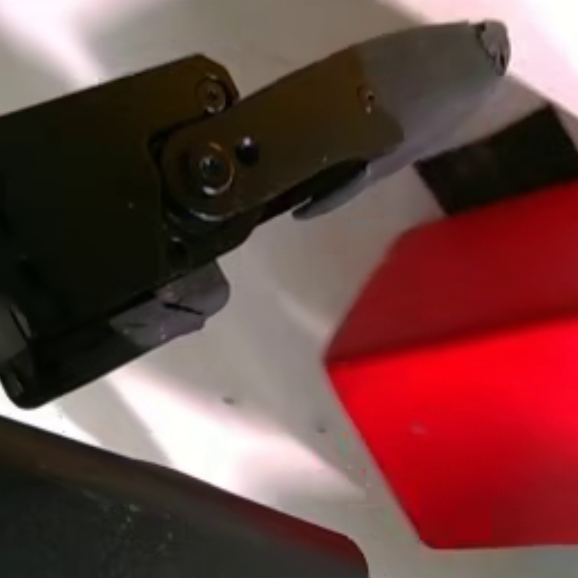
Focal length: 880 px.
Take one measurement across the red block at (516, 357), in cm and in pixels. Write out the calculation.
Actual span ≈ 6.0 cm
Edge pixels: (475, 211), (568, 542)
Span in pixels = √((568 - 475)² + (542 - 211)²) = 344 px
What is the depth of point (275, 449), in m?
0.229
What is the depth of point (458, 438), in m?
0.140
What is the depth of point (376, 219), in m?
0.179
